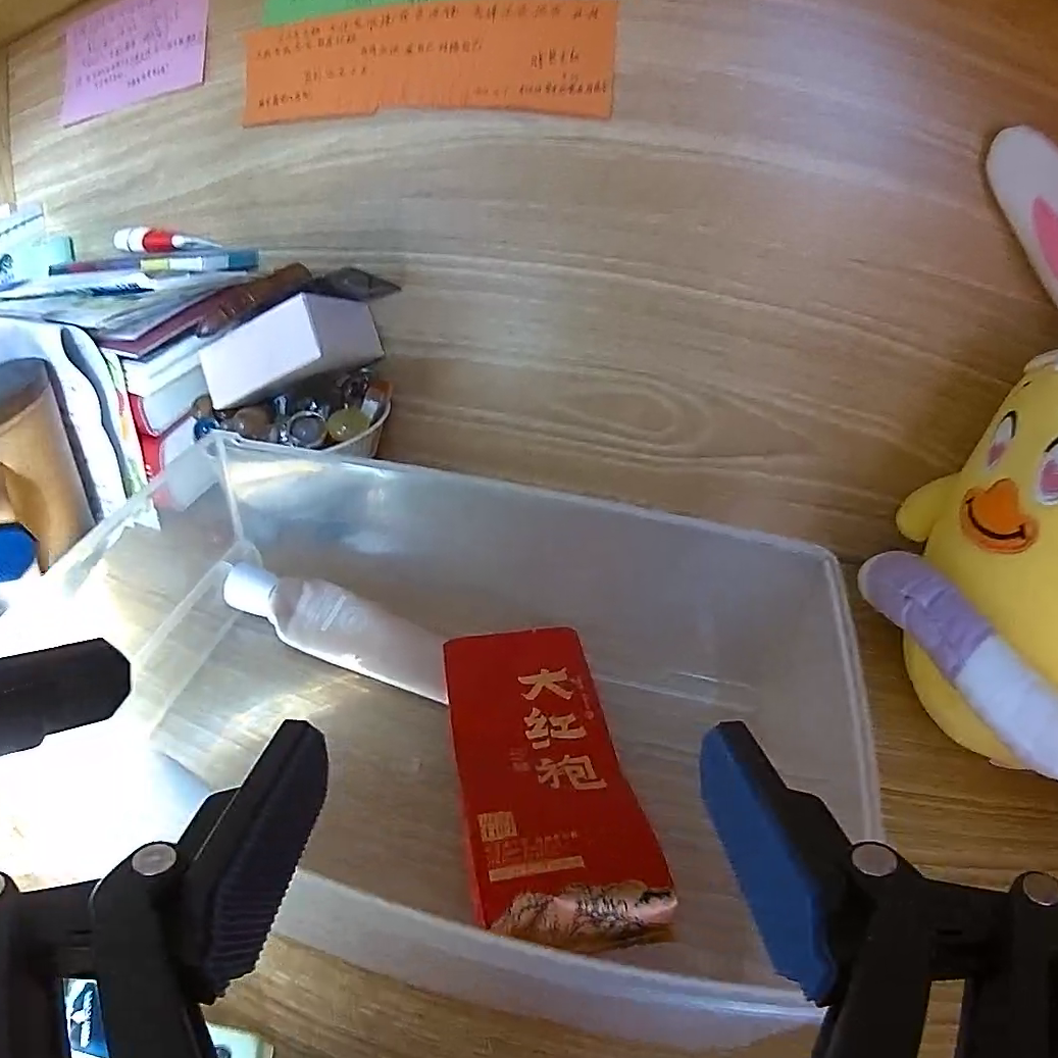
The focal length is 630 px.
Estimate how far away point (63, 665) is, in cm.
9.9
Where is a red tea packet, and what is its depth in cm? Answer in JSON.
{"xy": [563, 852], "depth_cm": 16.6}
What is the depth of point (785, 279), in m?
0.26
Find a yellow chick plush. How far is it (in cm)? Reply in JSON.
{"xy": [1034, 525], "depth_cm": 16.8}
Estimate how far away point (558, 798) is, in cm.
18.7
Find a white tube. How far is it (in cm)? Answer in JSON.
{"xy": [319, 617], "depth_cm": 25.5}
